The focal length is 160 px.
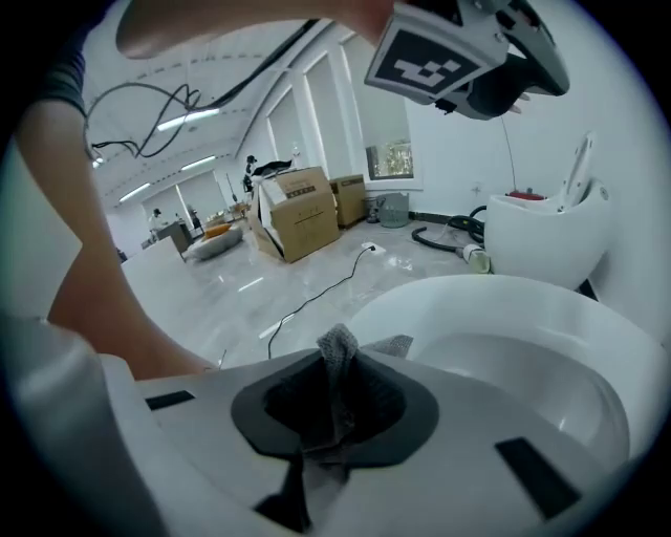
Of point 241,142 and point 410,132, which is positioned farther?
point 241,142

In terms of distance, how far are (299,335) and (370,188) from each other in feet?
6.652

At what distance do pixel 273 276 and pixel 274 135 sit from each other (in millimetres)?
4139

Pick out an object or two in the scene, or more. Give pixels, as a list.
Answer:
- thin grey cloth (337, 361)
- toilet seat (493, 305)

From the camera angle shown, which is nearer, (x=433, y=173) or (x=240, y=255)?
(x=433, y=173)

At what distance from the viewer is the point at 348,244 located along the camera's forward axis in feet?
4.640

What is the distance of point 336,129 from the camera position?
6.851 feet

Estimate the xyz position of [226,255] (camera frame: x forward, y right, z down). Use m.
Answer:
(1.985, -1.600, -0.218)

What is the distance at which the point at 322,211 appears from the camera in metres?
1.325

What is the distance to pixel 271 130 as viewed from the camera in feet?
10.277

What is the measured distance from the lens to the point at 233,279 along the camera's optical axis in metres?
1.298

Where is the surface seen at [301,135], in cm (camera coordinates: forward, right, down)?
(250.3, -74.2, -261.6)

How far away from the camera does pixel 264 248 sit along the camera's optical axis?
156.8 cm

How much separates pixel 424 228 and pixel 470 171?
70.4 cm

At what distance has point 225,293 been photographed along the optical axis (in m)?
1.125

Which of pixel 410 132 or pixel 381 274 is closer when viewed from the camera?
pixel 381 274

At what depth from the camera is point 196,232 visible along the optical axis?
4.909 meters

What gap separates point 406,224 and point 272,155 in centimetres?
413.6
